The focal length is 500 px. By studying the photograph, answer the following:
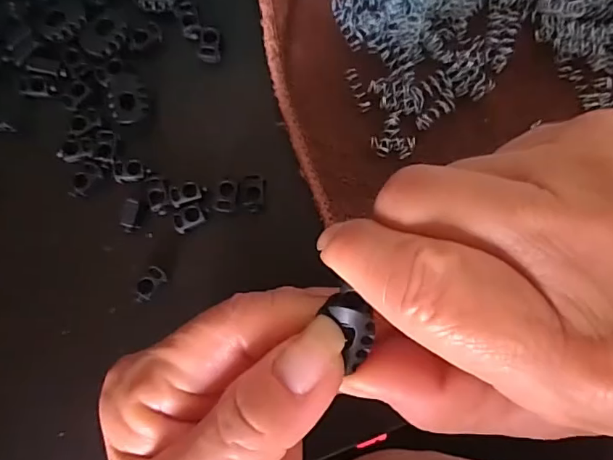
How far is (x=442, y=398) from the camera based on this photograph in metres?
0.132

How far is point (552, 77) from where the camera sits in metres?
0.218

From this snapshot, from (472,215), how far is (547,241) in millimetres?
16

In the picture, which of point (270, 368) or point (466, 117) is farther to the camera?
point (466, 117)

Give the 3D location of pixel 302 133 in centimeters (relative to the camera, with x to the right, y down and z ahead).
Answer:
(-0.1, -4.1, 21.5)

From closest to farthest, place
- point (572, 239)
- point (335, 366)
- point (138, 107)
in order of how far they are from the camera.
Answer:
1. point (572, 239)
2. point (335, 366)
3. point (138, 107)

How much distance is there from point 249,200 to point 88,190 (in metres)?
0.066

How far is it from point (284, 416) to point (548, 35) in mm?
195

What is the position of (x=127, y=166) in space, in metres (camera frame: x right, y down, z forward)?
(-0.074, -0.026, 0.212)

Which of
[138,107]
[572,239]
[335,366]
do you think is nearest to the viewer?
[572,239]

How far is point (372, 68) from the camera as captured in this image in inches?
8.56

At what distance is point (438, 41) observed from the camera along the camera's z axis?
0.216m

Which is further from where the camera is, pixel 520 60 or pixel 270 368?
pixel 520 60

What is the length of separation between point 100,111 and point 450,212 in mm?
164

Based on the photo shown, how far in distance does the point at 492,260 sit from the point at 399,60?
13.6cm

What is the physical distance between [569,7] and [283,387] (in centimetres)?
20.1

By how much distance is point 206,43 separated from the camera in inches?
8.57

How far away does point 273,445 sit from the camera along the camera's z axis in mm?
126

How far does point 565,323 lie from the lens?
9.8 cm

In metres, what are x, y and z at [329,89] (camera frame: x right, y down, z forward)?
(0.010, -0.061, 0.218)

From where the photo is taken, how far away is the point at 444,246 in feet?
0.361

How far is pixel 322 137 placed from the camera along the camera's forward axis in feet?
0.707

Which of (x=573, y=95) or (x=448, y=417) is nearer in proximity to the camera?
(x=448, y=417)
